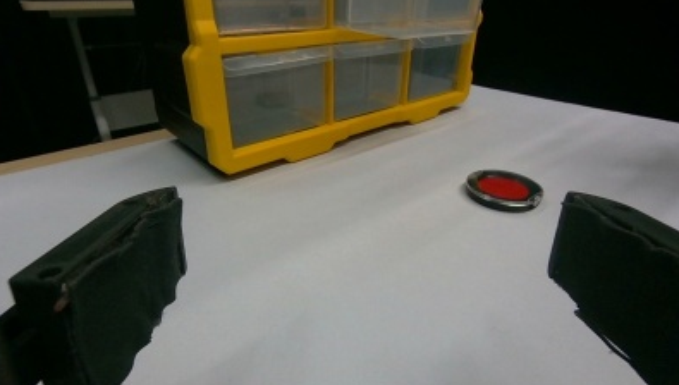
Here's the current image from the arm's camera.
Query: Compare the point at (148, 232) with the point at (377, 329): which one is closer to the camera? Use a full sentence.
Result: Comparing the point at (148, 232) and the point at (377, 329), the smaller distance from the camera belongs to the point at (148, 232).
Query: How far into the scene is the point at (442, 146), counting from the camera, in mm? Roughly is fine. Use a full sentence.
Result: From where the picture was taken, the point at (442, 146) is about 417mm away.
Query: Estimate how far from the lens the point at (569, 251) is. (Unit: mm) Roughly is fine. Use a full sentence.
Result: The point at (569, 251) sits 87mm from the camera.
Query: Between the point at (148, 232) and the point at (284, 171), how far is it, in mm? Roughly is fine. Use a full sentence.
Result: A string stretched from the point at (284, 171) to the point at (148, 232) would measure 285mm.
Query: how much further back is the point at (592, 158) compared to the point at (210, 188)
(Unit: mm) Roughly is fine. Use a full sentence.
Result: With the point at (210, 188) set to zero depth, the point at (592, 158) sits at 68mm.
Query: how far away is the point at (284, 171) from the camera in this shot
(Unit: mm) Roughly is fine. Use a full sentence.
Result: The point at (284, 171) appears at a camera distance of 359mm.
Query: The point at (592, 158) to the point at (377, 329), how far, in mm? Roughly is fine. Use a full sentence.
Result: Between the point at (592, 158) and the point at (377, 329), the distance is 333mm.
